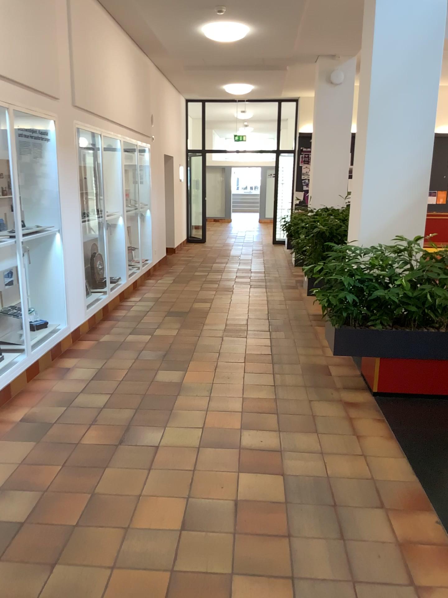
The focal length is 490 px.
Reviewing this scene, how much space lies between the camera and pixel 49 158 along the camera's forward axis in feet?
14.6

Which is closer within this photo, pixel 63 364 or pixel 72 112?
pixel 63 364

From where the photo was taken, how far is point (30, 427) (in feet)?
10.7

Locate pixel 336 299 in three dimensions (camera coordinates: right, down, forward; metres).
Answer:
(0.87, 0.05, 3.80)

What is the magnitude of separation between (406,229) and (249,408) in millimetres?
2222

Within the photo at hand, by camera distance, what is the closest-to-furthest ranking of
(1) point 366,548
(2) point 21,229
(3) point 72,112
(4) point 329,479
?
1. (1) point 366,548
2. (4) point 329,479
3. (2) point 21,229
4. (3) point 72,112

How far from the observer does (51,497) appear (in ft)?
8.38

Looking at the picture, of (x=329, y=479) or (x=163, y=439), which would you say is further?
(x=163, y=439)

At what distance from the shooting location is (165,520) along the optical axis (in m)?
2.39

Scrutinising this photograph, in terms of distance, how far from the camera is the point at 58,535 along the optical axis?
2.29 metres

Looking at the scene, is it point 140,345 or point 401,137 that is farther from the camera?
point 140,345

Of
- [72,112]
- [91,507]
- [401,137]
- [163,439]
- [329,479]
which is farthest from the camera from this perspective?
[72,112]

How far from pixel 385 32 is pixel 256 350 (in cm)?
298

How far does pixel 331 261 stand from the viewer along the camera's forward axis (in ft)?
13.0

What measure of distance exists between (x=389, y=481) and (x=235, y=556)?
1.03 metres

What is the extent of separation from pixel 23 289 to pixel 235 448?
2.29 meters

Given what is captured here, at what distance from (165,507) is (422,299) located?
2.36 metres

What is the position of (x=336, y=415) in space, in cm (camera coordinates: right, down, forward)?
(79, 86, 347)

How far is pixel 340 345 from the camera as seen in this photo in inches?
148

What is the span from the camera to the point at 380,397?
3777 mm

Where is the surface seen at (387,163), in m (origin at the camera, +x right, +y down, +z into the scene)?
(1.46, -1.14, 4.39)

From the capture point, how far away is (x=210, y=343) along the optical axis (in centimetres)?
495

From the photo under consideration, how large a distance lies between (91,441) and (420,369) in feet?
7.86
